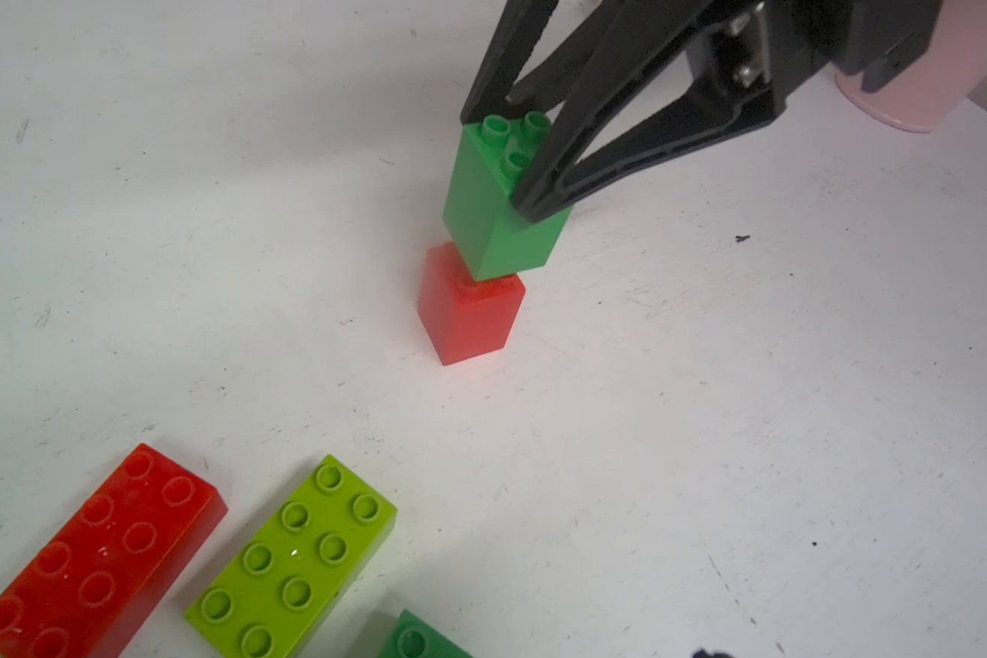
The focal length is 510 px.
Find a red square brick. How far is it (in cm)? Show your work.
Location: (469, 310)
Edge pixels: (420, 292), (511, 329)
Span in the image = sqrt((511 - 420)**2 + (329 - 292)**2) = 98 px
True span ~ 4.2 cm
Depth = focal length * true span / span in the image = 510 * 4.2 / 98 = 21.9 cm
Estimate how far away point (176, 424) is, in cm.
19.7
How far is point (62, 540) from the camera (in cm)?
15.4
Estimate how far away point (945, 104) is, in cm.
40.6
